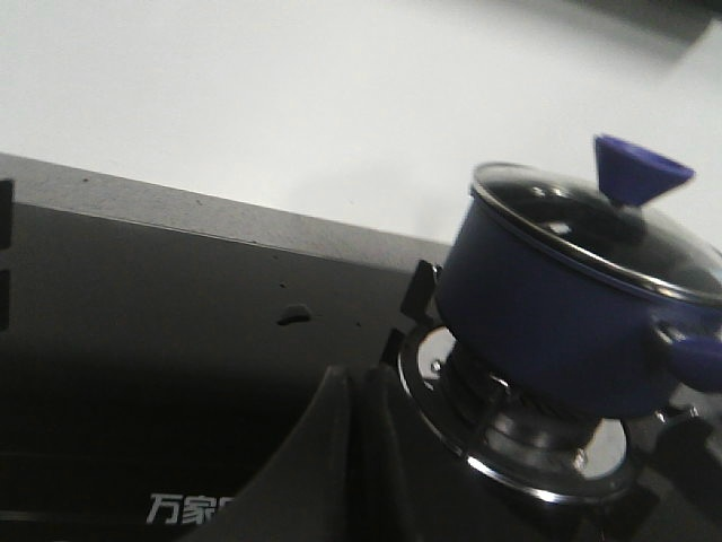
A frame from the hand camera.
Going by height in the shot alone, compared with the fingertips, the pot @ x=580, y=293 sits higher.
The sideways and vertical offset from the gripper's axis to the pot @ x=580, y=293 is 0.11 meters right and 0.05 meters down.
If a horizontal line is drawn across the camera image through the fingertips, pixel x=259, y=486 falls below it.
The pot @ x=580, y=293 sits 0.19 meters from the gripper's fingertips.
